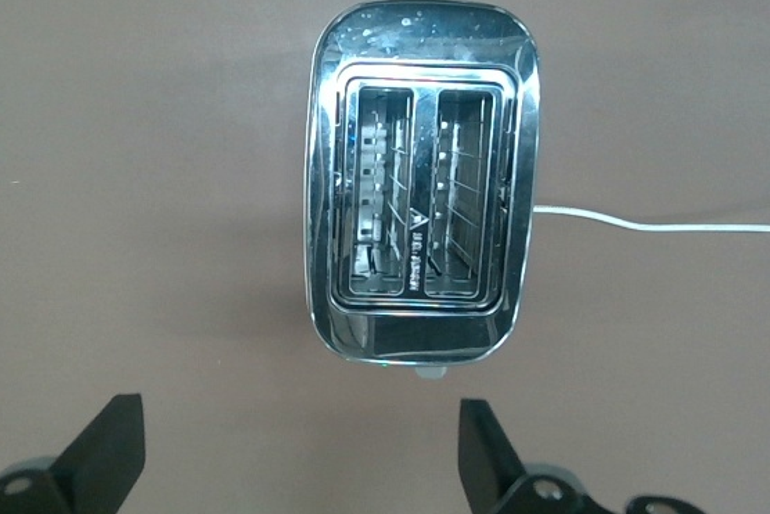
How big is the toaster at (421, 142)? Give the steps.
Actual span ~ 24.4 cm
Edges: (409, 365), (430, 1)
Span in pixels = sqrt((430 - 409)**2 + (365 - 1)**2) = 365 px
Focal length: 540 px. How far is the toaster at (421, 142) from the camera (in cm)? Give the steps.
Depth = focal length * actual span / span in pixels = 540 * 24.4 / 365 = 36.1 cm
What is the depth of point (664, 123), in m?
0.531
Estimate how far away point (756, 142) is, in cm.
53.3
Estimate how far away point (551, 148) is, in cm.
53.4
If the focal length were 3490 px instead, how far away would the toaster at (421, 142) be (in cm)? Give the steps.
Depth = focal length * actual span / span in pixels = 3490 * 24.4 / 365 = 233.3 cm
